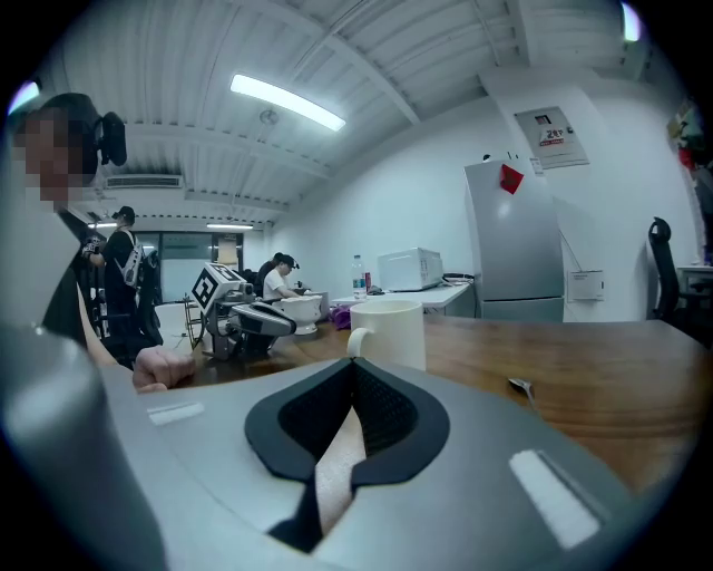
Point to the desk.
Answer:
[625,389]

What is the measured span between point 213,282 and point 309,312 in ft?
0.716

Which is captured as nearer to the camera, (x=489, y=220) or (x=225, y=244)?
(x=489, y=220)

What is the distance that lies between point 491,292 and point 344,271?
6.198 ft

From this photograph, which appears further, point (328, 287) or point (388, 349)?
point (328, 287)

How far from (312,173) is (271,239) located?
7.930 feet

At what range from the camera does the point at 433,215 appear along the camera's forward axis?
4.940ft

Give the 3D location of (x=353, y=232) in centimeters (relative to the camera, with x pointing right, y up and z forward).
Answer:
(-2.5, 67.3, 225.5)

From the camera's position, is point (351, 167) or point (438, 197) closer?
point (438, 197)

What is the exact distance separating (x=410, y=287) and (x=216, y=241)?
4827 millimetres

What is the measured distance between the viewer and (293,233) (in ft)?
11.211

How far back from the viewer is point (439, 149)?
135.5 cm

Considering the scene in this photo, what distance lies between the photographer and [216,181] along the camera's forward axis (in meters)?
2.382

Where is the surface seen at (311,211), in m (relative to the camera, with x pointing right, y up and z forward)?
(-0.819, 1.304, 2.939)

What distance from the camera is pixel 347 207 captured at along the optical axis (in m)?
2.321

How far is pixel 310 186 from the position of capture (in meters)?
2.999

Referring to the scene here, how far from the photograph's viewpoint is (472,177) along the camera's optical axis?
766mm

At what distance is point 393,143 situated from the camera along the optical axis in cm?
171.8
